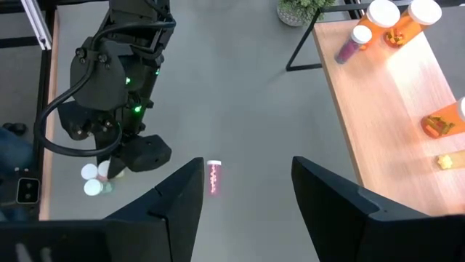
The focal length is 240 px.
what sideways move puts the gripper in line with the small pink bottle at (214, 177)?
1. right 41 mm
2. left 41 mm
2
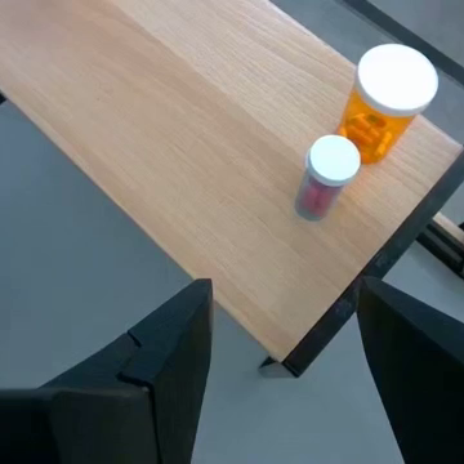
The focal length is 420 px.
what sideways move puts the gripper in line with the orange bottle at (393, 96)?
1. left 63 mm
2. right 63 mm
2
